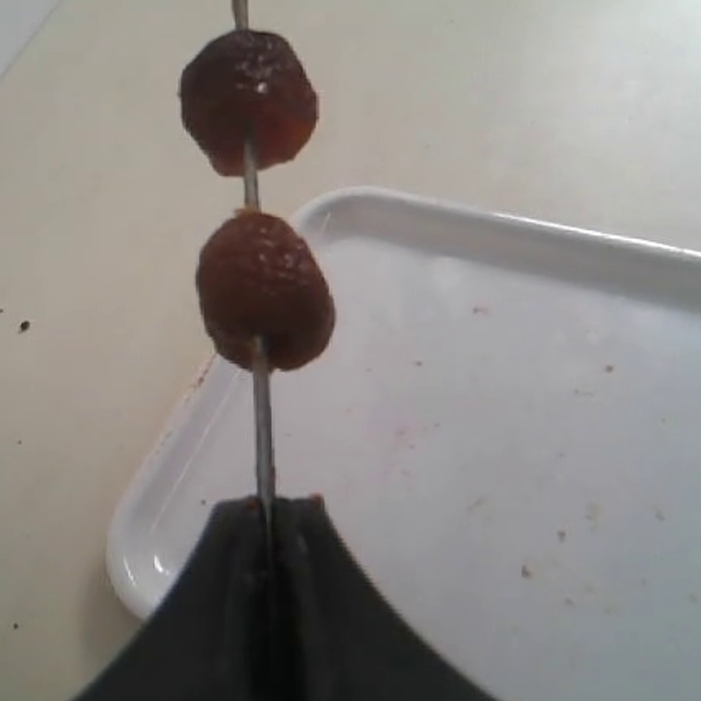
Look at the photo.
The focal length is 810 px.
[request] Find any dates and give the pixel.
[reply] x=250, y=101
